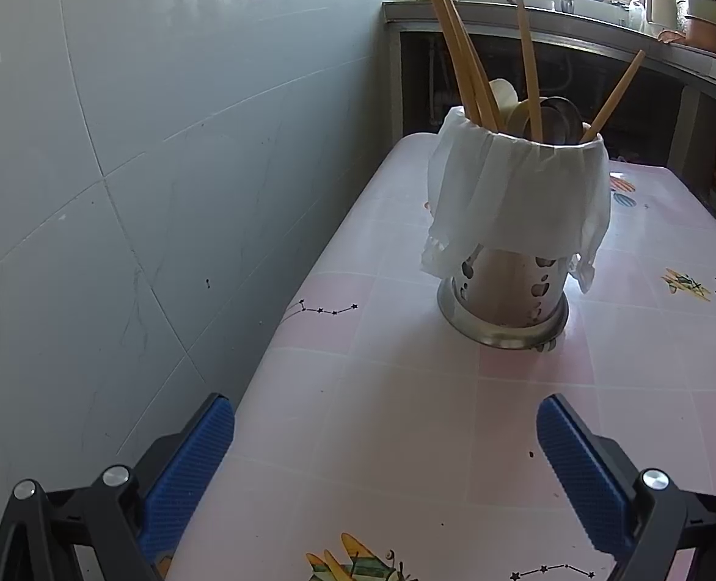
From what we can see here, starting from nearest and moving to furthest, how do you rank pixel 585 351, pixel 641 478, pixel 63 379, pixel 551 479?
1. pixel 641 478
2. pixel 551 479
3. pixel 585 351
4. pixel 63 379

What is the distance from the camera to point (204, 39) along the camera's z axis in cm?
42.3

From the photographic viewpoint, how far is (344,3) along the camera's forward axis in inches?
29.94

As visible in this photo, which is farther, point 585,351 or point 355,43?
point 355,43

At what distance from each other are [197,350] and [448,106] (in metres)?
1.556

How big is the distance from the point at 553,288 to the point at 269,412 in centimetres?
22.9

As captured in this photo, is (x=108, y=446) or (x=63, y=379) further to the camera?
(x=108, y=446)

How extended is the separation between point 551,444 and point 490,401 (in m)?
0.163

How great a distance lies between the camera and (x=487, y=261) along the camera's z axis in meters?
0.258

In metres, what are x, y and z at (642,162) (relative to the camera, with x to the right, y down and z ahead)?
(1.098, -0.513, 1.096)

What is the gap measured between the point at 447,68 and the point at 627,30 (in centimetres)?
87.0

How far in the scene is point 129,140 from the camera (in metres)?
0.368

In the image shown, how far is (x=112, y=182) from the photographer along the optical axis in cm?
36.1

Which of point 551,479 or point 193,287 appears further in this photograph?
point 193,287

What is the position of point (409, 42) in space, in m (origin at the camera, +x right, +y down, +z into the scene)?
(0.175, -0.924, 1.170)

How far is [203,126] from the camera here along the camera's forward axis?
0.482m

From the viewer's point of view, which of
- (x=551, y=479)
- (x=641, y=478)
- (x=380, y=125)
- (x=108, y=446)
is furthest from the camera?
(x=380, y=125)

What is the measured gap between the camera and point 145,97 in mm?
370

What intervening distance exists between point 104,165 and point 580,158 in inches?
17.97

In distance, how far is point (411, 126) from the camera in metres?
1.405

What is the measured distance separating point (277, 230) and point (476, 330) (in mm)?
537

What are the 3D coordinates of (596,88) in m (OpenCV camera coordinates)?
(0.917, -0.802, 1.098)

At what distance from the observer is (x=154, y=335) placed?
1.543 ft
